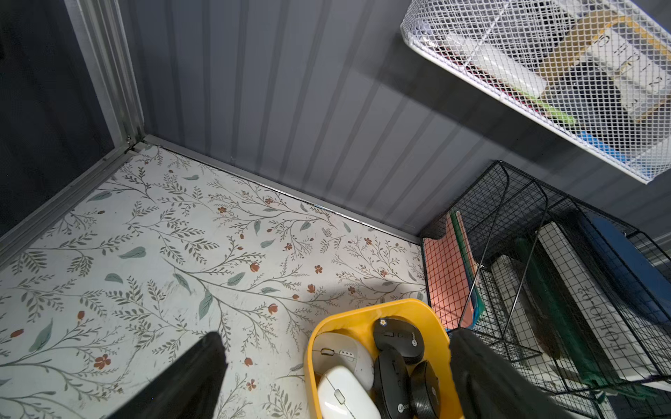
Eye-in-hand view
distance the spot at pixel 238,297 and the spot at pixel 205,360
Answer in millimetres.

317 mm

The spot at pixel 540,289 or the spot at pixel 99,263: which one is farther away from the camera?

The spot at pixel 540,289

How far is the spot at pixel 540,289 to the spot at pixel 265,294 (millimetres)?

564 mm

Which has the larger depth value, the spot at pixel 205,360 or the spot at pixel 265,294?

The spot at pixel 265,294

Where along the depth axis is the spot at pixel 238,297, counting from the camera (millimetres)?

370 mm

